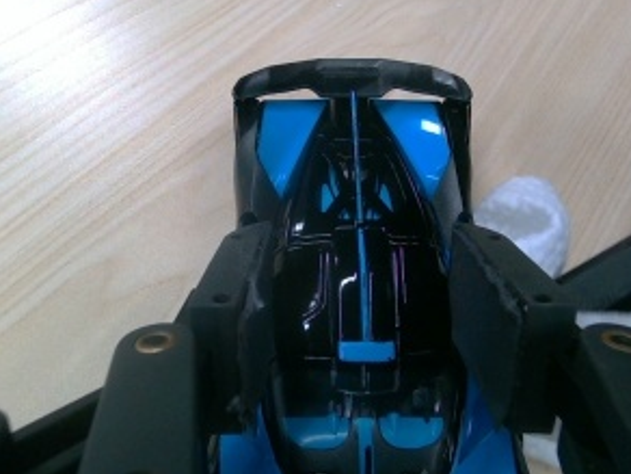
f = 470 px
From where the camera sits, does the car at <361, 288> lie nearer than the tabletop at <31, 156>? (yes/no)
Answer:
yes
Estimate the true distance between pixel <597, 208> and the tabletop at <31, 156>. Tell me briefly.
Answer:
Roughly 19.4 cm in a straight line.
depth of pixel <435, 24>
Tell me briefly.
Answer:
Looks like 20.1 cm.
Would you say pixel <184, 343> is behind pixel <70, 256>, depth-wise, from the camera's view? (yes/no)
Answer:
no
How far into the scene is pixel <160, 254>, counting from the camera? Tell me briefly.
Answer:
Maybe 14.4 cm.
